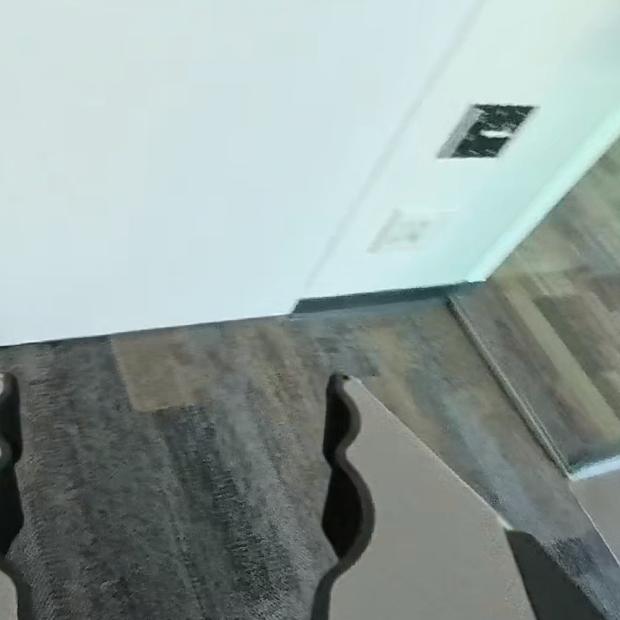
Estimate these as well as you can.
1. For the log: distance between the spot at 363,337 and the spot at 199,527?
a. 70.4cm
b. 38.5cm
a
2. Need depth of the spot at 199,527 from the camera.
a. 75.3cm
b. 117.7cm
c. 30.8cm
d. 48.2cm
b
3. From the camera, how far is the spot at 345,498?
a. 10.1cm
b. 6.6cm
a
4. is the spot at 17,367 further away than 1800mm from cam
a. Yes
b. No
b
